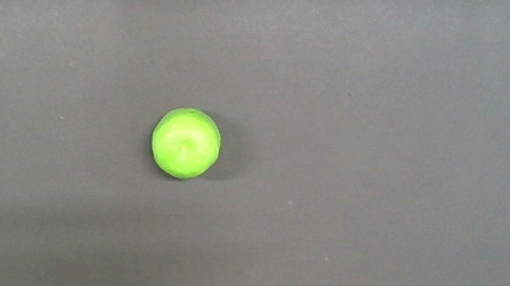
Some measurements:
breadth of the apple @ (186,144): 78 millimeters.
